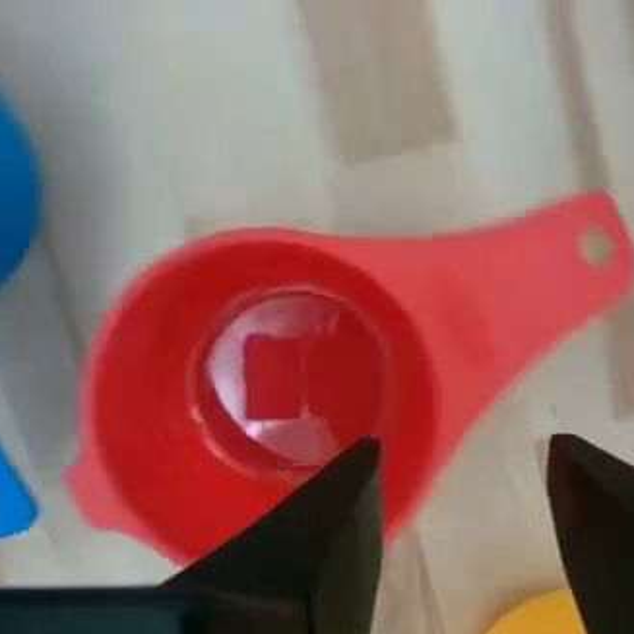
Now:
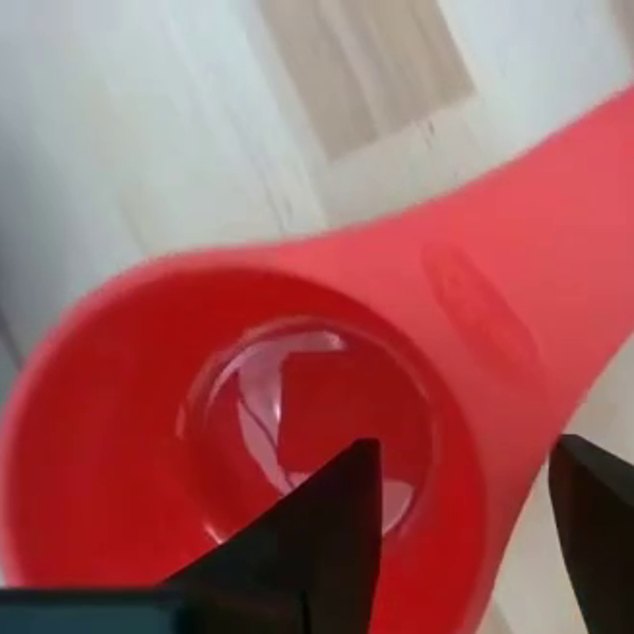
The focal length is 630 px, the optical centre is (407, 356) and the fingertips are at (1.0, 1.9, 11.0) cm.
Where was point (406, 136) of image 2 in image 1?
[404, 159]
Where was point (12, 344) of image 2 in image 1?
[52, 258]
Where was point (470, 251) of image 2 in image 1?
[464, 278]
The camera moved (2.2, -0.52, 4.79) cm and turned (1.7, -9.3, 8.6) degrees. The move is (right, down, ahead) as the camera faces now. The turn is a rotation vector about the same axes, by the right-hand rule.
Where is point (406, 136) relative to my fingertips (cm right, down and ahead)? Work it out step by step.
Same point in image 1: (404, 159)
Lens distortion: small
Corrected for the turn = (404, 159) rotated by (-1.7, 9.3, -8.6) degrees = (478, 173)
Parallax in x = 478 - 406 = 72 px
Pixels from centre = 478 - 407 = 71 px
Depth = (focal length · move right - pixels from centre · move ahead) / parallax = (630 · 2.2 - 71 · 4.79) / 72 = (1386 - 340.09) / 72 = 1045.91 / 72 = 14.5 cm
Right of the camera = (x - centre x) · depth / focal length = (406 - 407) · 14.5 / 630 = 0.0 cm
Down from the camera = (y - centre y) · depth / focal length = (136 - 356) · 14.5 / 630 = -5.1 cm
Offset = (right, down, depth) - fingertips = (0.0, -5.1, 14.5) - (1.0, 1.9, 11.0) = (-1.0, -7.0, 3.5) cm
Between the fingers? no
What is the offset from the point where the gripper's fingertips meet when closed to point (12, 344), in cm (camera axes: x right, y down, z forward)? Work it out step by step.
Same point in image 1: (52, 258)
Lens distortion: small
Corrected for the turn = (52, 258) rotated by (-1.7, 9.3, -8.6) degrees = (169, 326)
Parallax in x = 169 - 12 = 157 px
Pixels from centre = 169 - 407 = -238 px
Depth = (focal length · move right - pixels from centre · move ahead) / parallax = (630 · 2.2 - (-238) · 4.79) / 157 = (1386 - (-1140.02)) / 157 = 2526.02 / 157 = 16.1 cm
Right of the camera = (x - centre x) · depth / focal length = (12 - 407) · 16.1 / 630 = -10.1 cm
Down from the camera = (y - centre y) · depth / focal length = (344 - 356) · 16.1 / 630 = -0.3 cm
Offset = (right, down, depth) - fingertips = (-10.1, -0.3, 16.1) - (1.0, 1.9, 11.0) = (-11.1, -2.2, 5.1) cm
Between the fingers? no
